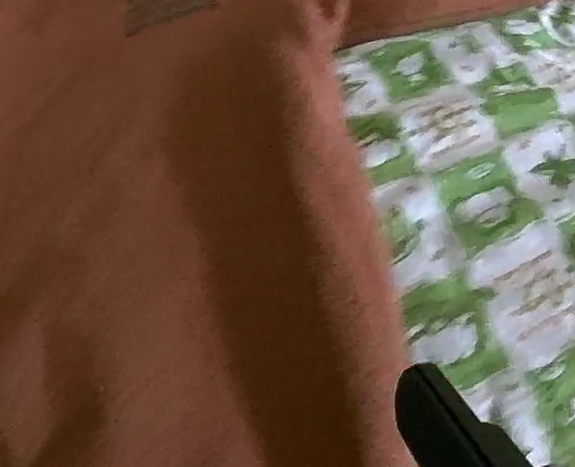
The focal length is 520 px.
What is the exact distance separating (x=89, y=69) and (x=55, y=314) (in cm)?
19.7

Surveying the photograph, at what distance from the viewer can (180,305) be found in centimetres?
22.4

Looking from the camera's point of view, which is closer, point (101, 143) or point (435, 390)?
point (435, 390)

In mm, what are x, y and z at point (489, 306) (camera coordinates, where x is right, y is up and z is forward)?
(85, -30, 203)

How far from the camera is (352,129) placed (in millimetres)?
265

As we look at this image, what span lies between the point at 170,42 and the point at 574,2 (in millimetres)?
283

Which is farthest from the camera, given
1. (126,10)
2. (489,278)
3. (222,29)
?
(126,10)

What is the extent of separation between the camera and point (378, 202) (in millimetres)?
240

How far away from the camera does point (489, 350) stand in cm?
19.3

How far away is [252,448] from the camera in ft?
0.608

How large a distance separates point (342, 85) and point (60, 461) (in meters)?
0.239

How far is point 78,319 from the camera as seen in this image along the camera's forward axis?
9.01 inches

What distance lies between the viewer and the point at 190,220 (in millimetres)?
249

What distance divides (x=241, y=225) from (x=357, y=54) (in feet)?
0.442

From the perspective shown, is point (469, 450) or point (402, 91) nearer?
point (469, 450)

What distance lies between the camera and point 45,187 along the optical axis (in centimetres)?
29.2

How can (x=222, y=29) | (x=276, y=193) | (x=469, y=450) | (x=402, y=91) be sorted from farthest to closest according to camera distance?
(x=222, y=29), (x=402, y=91), (x=276, y=193), (x=469, y=450)

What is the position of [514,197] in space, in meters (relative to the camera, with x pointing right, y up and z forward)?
(0.107, 0.016, 0.227)

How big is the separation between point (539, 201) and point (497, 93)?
2.83 inches

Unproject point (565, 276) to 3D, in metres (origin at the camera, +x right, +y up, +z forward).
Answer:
(0.120, -0.018, 0.199)

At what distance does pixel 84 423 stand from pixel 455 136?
21.9cm

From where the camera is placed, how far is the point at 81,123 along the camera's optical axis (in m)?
0.318

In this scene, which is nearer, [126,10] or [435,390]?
[435,390]
